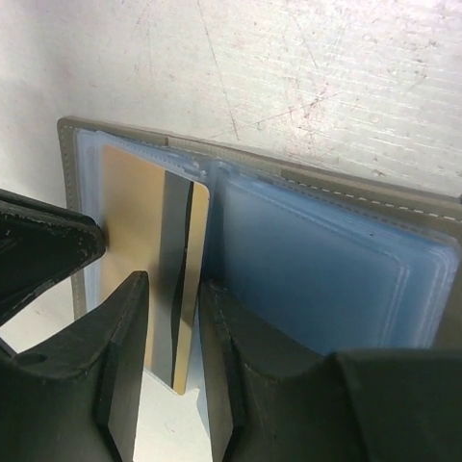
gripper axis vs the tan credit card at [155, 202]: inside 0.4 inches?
No.
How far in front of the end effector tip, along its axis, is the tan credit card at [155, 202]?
1.7 centimeters along the approach axis.
